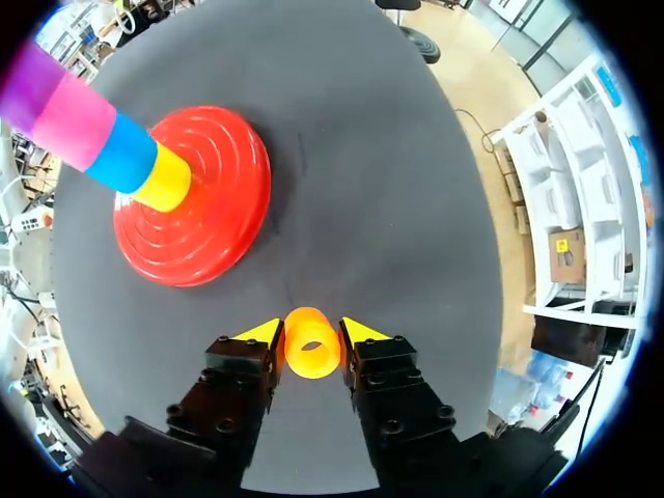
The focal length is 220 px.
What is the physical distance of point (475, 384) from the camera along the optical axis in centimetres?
15.8

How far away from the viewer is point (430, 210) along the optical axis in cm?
17.2

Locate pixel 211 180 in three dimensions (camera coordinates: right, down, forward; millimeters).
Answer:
(-84, -49, 151)

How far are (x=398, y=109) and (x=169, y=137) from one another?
226 millimetres

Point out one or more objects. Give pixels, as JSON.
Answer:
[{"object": "orange cylinder", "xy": [312, 352]}]

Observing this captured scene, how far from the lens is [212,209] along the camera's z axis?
5.89 inches

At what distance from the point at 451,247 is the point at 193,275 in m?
0.22

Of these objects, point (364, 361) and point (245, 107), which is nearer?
point (364, 361)

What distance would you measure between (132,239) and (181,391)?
0.17m

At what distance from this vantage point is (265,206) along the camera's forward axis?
167 millimetres

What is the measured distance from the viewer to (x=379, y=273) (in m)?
0.17

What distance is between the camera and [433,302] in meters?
0.17

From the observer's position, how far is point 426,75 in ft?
0.60

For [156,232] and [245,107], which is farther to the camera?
[245,107]

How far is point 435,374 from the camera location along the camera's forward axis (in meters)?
0.16

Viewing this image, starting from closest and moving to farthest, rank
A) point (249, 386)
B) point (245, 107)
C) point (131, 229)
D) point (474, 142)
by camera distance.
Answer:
point (249, 386) < point (131, 229) < point (245, 107) < point (474, 142)

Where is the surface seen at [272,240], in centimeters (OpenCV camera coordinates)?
(-3.7, -0.2, 17.2)

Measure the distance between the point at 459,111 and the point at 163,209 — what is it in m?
1.57
